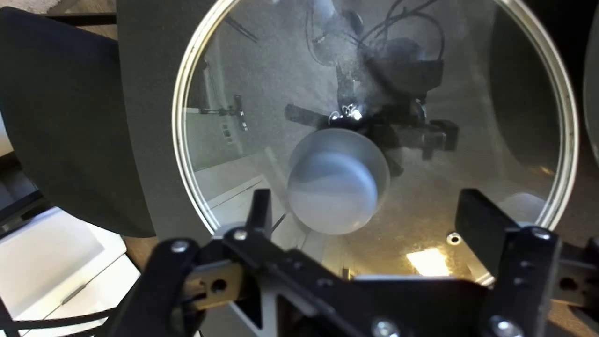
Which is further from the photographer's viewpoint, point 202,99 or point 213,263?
point 202,99

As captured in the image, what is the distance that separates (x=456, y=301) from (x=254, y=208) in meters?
0.08

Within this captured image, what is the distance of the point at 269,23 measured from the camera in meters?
0.23

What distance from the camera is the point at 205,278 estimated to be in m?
0.11

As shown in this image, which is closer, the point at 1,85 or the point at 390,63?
the point at 390,63

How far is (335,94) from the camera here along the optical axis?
235mm

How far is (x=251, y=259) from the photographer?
0.10 meters

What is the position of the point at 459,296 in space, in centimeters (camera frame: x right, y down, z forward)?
(4.1, 3.3, 9.0)

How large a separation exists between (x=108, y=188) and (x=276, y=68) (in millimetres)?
610

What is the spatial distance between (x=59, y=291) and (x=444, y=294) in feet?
5.16

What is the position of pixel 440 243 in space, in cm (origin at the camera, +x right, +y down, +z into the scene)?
(10.4, 5.5, 25.7)

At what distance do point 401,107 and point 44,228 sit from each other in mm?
1475

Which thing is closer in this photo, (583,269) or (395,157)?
(583,269)

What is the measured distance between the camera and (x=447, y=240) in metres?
0.25

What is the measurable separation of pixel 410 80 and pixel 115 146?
601 mm

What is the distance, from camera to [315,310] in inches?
3.06

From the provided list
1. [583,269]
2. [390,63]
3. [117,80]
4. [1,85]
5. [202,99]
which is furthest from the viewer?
[1,85]

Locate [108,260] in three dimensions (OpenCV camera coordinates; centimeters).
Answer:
(-80.4, 37.9, 143.2)

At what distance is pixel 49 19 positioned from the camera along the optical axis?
0.62m

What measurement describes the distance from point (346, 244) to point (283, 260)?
0.632ft

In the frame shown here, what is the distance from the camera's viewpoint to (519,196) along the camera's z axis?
0.22 metres

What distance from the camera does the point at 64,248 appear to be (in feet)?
4.30

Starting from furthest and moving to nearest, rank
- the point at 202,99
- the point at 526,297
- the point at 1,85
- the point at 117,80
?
the point at 1,85
the point at 117,80
the point at 202,99
the point at 526,297
